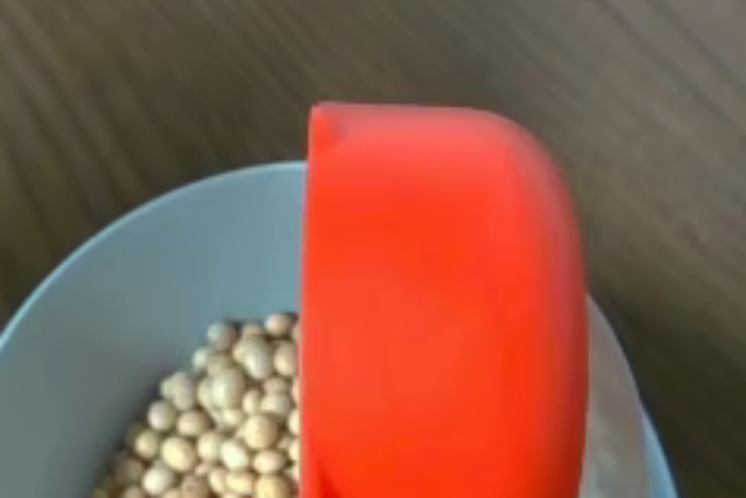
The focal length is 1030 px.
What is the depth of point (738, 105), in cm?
27.9
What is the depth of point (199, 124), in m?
0.311
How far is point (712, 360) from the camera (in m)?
0.252
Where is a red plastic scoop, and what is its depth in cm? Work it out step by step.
Pixel: (445, 341)
Edges: (299, 430), (579, 437)
Apparent span = √((579 - 299)² + (437 - 430)²) = 280 px
Actual span ≈ 2.8 cm
Distance = focal length · actual span / apparent span = 1030 · 2.8 / 280 = 10.3 cm
